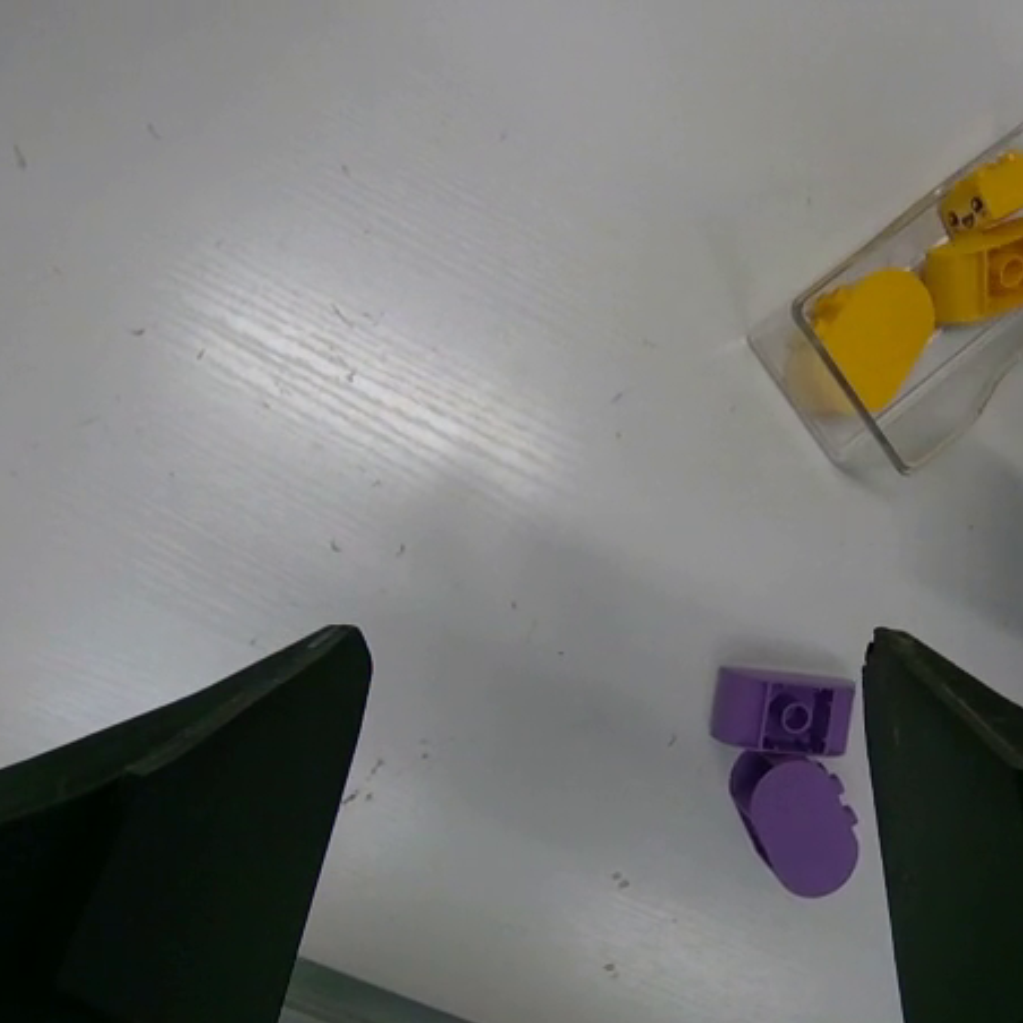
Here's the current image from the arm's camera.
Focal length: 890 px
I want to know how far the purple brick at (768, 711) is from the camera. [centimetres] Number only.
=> 38.3
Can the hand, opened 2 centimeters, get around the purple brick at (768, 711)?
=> Nope.
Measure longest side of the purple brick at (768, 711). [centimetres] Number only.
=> 6.1
